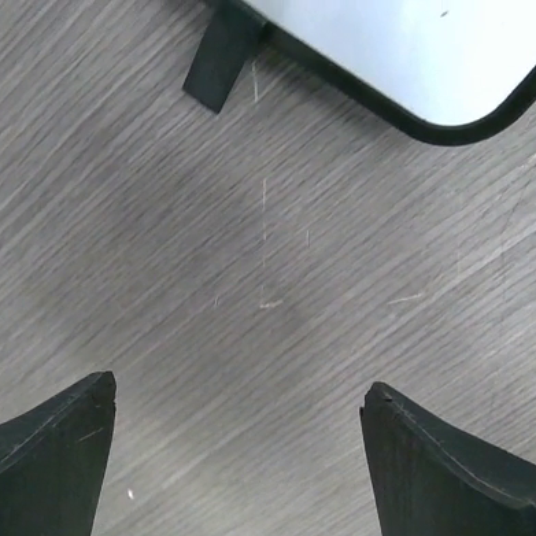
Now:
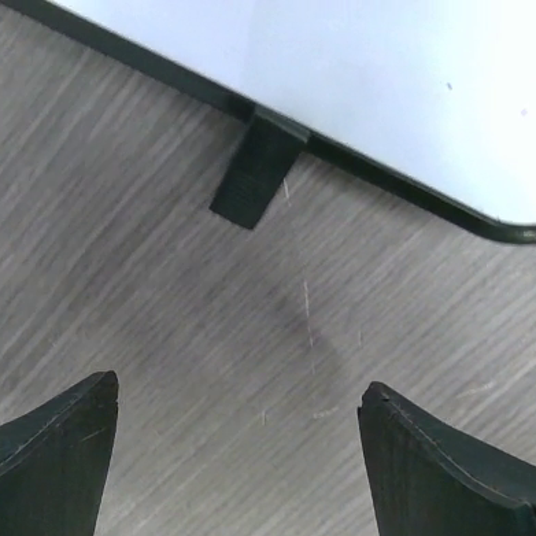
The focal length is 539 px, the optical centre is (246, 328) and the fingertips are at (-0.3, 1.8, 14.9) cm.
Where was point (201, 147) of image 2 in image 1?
[187, 46]
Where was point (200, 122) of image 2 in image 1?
[189, 24]
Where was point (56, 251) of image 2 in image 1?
[50, 127]
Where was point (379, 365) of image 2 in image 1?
[322, 264]
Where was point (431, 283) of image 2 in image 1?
[375, 192]
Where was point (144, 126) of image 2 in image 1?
[140, 21]
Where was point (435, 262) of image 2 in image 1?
[380, 174]
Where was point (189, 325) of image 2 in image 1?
[159, 208]
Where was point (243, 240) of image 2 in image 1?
[214, 135]
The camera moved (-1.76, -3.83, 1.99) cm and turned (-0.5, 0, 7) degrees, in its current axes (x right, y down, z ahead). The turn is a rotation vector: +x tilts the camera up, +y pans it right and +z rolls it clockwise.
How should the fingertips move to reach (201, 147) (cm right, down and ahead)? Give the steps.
Same point in image 1: (187, 46)
Lens distortion: small
Corrected for the turn = (187, 46) rotated by (0.5, 0, -7) degrees = (152, 49)
Disparity in y = 49 - 147 = -98 px
Pixels from centre = 49 - 328 = -279 px
Depth = (focal length * move down - pixels from centre * move ahead) / disparity = (539 * (-3.83) - (-279) * 1.99) / (-98) = (-2064.37 - (-555.21)) / (-98) = -1509.16 / (-98) = 15.4 cm
Right of the camera = (x - centre x) * depth / focal length = (201 - 246) * 15.4 / 539 = -1.3 cm
Down from the camera = (y - centre y) * depth / focal length = (147 - 328) * 15.4 / 539 = -5.2 cm
From the fingertips = (right, down, depth) - fingertips = (-1.3, -5.2, 15.4) - (-0.3, 1.8, 14.9) = (-1.0, -7.0, 0.5) cm
Between the fingers? no
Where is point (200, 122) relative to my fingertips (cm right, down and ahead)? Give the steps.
Same point in image 1: (189, 24)
Lens distortion: small
Corrected for the turn = (189, 24) rotated by (0.5, 0, -7) degrees = (152, 27)
Disparity in y = 27 - 122 = -95 px
Pixels from centre = 27 - 328 = -301 px
Depth = (focal length * move down - pixels from centre * move ahead) / disparity = (539 * (-3.83) - (-301) * 1.99) / (-95) = (-2064.37 - (-598.99)) / (-95) = -1465.38 / (-95) = 15.4 cm
Right of the camera = (x - centre x) * depth / focal length = (200 - 246) * 15.4 / 539 = -1.3 cm
Down from the camera = (y - centre y) * depth / focal length = (122 - 328) * 15.4 / 539 = -5.9 cm
From the fingertips = (right, down, depth) - fingertips = (-1.3, -5.9, 15.4) - (-0.3, 1.8, 14.9) = (-1.0, -7.7, 0.5) cm
Between the fingers? no
